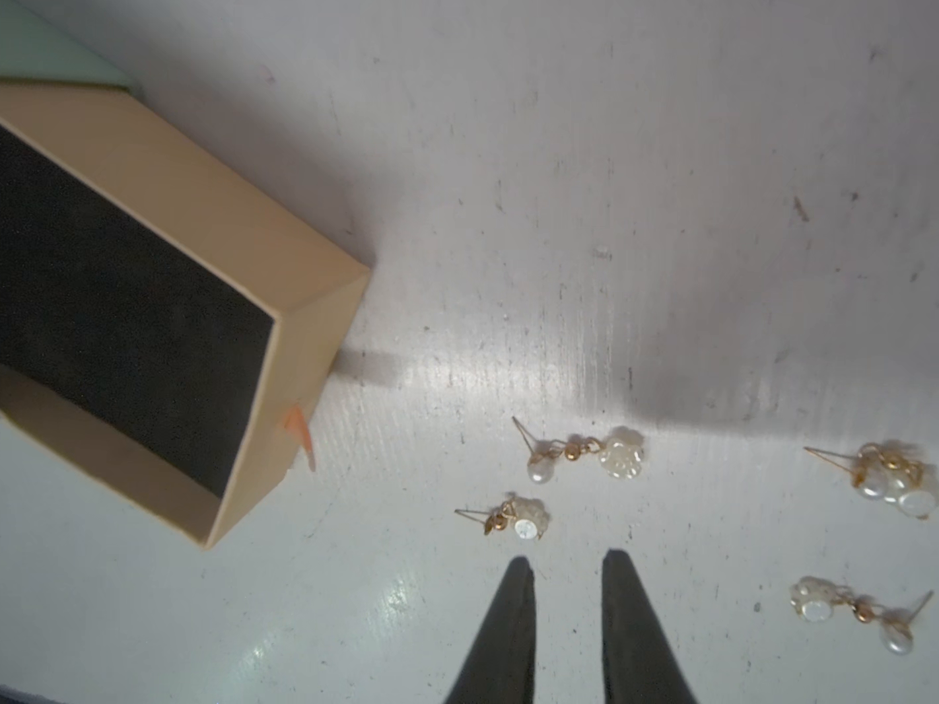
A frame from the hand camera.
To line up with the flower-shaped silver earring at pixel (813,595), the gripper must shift right.
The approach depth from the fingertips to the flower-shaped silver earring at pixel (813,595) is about 0.7 in.
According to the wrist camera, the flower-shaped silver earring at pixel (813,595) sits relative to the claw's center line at 1.3 in down.
